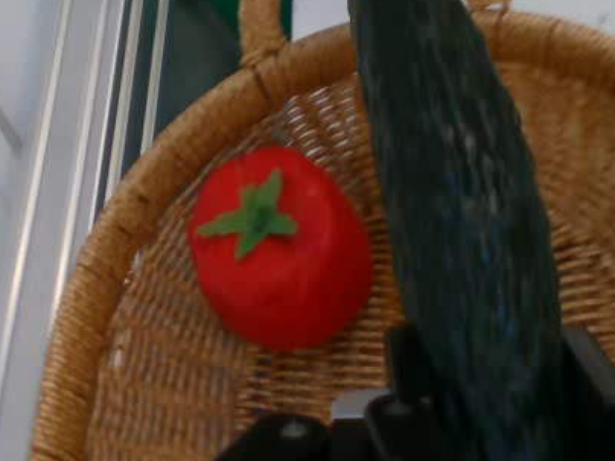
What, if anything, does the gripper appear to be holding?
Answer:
The gripper appears to be holding a long, dark green object that resembles a cucumber.
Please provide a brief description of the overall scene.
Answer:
A round, woven brown basket contains a red tomato with a green star-shaped top. A long, dark green object resembling a cucumber extends over the basket, with black gripper parts visible at the bottom. Metallic rails run along the left side of the view.
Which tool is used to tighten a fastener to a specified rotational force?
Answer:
A torque wrench
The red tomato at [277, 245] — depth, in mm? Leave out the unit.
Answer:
343
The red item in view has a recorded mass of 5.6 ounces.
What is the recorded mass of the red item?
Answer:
The recorded mass of the red item is 5.6 ounces.
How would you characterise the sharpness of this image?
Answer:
Rather soft and slightly blurry
